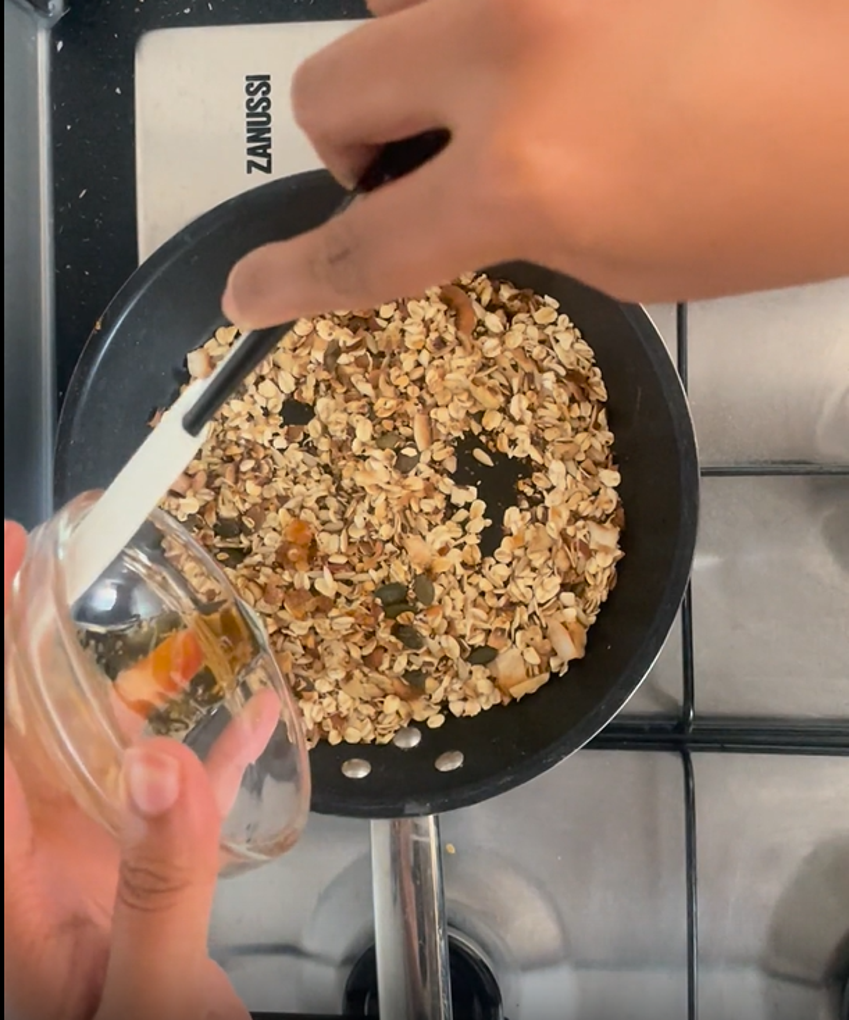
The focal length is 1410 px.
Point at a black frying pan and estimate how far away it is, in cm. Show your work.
Position in the image: (639, 450)
Opposite edges: (134, 278), (650, 662)
Size in pixels = √((650 − 134)² + (662 − 278)²) = 643 px
True size ≈ 27.5 cm
Distance = focal length × true size ÷ size in pixels = 1410 × 27.5 ÷ 643 = 60.3 cm
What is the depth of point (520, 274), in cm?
63.8
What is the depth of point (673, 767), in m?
0.631
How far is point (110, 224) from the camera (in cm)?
66.3
